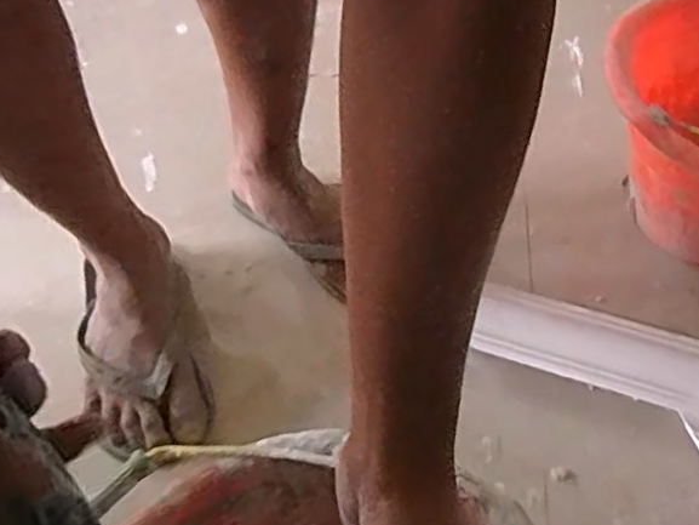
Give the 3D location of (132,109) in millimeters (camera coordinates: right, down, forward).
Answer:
(-267, -199, 971)

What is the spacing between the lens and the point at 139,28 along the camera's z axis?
41.68 inches

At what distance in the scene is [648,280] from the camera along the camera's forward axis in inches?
28.25

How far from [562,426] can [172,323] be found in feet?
1.180

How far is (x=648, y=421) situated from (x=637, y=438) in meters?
0.019

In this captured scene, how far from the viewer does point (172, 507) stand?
46.3cm

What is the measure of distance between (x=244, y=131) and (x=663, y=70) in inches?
17.90

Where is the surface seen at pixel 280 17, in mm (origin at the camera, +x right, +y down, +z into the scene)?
(-57, -216, 634)

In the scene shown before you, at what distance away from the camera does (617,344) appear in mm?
652

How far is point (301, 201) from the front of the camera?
0.749 m

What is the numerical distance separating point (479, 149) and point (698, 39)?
582 mm

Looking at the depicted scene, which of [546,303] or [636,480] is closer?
[636,480]

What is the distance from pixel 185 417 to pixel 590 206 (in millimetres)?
451

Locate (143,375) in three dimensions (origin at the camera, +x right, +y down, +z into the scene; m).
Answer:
(-0.170, 0.093, 0.684)

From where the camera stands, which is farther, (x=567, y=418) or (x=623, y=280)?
(x=623, y=280)

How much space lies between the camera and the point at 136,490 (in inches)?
17.97

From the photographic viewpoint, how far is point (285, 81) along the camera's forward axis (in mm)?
685

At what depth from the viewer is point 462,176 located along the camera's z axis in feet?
0.954

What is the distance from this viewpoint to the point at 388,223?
30.4 cm
